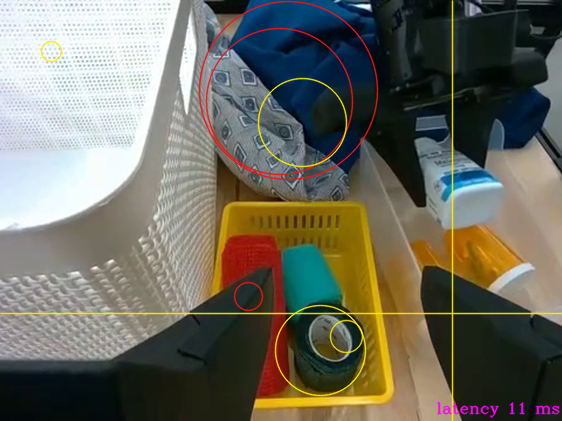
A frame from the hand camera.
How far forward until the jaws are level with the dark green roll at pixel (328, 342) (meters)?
0.116 m
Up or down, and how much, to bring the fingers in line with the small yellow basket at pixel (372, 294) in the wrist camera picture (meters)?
down 0.085 m
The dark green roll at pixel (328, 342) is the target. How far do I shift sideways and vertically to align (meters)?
left 0.002 m and down 0.113 m
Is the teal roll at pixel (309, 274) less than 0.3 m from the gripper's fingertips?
yes
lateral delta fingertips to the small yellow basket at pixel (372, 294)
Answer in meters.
right 0.029 m
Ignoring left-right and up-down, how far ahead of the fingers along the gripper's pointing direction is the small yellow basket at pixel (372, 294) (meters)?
0.131 m
